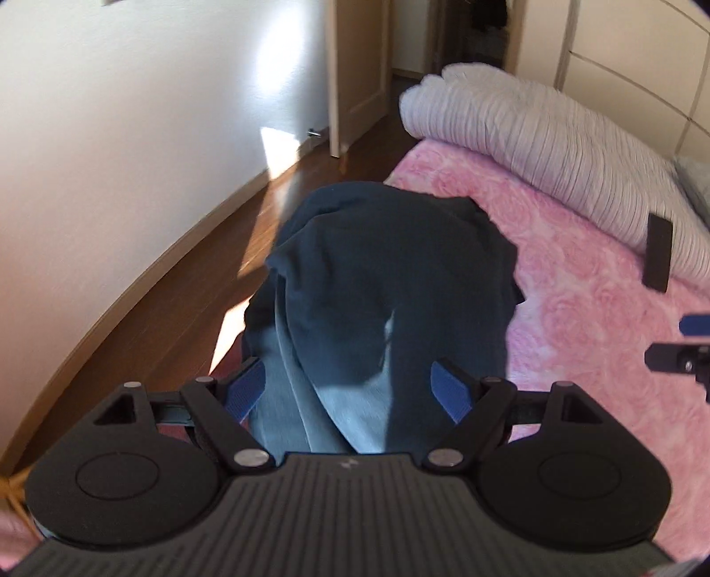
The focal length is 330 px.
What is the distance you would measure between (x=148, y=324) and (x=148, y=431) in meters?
1.265

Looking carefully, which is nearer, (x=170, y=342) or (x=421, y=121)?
(x=421, y=121)

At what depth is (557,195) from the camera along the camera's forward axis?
54.7 cm

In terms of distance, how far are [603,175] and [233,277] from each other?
4.060 ft

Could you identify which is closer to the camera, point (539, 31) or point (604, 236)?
point (604, 236)

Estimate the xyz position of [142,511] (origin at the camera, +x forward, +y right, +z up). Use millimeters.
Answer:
(38, -36, -38)

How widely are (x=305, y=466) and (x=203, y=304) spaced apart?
123.3 centimetres

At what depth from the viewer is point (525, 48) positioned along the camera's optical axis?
3.640 ft

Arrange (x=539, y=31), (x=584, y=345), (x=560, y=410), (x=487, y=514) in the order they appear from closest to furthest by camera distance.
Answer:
(x=487, y=514) < (x=560, y=410) < (x=584, y=345) < (x=539, y=31)

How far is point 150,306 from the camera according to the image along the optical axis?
1.137 meters

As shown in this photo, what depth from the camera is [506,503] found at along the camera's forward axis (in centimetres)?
4.3

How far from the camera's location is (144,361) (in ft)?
3.266

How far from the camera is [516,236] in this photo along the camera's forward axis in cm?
48.1

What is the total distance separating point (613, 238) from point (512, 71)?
1220 millimetres

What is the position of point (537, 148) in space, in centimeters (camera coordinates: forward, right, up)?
(52.4, 35.5, 26.6)

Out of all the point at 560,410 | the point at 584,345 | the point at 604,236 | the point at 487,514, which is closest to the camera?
the point at 487,514

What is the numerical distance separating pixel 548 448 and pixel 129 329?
4.475 ft

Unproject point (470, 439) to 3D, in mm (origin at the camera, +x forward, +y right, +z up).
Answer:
(67, 27, -35)

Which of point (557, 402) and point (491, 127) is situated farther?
point (491, 127)

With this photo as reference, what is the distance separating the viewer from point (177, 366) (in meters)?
0.996

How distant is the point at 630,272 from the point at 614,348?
20.6 centimetres

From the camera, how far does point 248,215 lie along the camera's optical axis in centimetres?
146.3

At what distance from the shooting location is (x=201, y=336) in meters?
1.075
